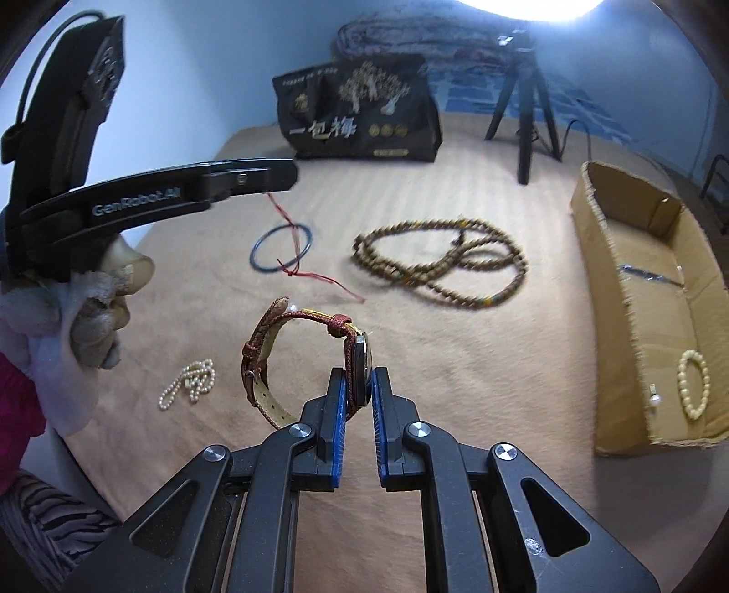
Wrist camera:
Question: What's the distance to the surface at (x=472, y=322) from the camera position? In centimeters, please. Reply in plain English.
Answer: Along the camera's viewing axis, the surface at (x=472, y=322) is 19.3 centimetres out.

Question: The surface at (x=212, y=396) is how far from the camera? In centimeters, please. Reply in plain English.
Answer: The z-distance from the camera to the surface at (x=212, y=396) is 20.5 centimetres.

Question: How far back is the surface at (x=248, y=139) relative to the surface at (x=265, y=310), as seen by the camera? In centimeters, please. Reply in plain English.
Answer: The distance from the camera to the surface at (x=248, y=139) exceeds that to the surface at (x=265, y=310) by 27.9 centimetres.

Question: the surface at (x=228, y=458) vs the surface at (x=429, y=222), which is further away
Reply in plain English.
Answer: Measured from the camera, the farther of the surface at (x=228, y=458) and the surface at (x=429, y=222) is the surface at (x=429, y=222).

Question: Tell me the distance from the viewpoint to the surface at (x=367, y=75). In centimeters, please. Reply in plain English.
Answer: The estimated depth of the surface at (x=367, y=75) from the camera is 26.4 centimetres.

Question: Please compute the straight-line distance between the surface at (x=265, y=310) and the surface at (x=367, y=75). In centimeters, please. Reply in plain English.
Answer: The vector from the surface at (x=265, y=310) to the surface at (x=367, y=75) has a length of 30.6 centimetres.

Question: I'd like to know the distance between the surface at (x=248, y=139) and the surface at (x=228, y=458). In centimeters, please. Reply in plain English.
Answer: distance from the surface at (x=248, y=139) to the surface at (x=228, y=458) is roughly 65.3 centimetres

